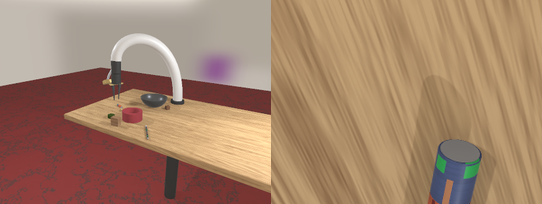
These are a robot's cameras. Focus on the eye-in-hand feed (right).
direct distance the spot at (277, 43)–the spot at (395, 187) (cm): 6
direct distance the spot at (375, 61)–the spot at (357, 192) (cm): 5
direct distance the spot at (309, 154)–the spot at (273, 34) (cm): 4
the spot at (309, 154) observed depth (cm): 15
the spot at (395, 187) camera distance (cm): 16
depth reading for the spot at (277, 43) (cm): 14
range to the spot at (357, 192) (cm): 16
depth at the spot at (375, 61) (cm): 14
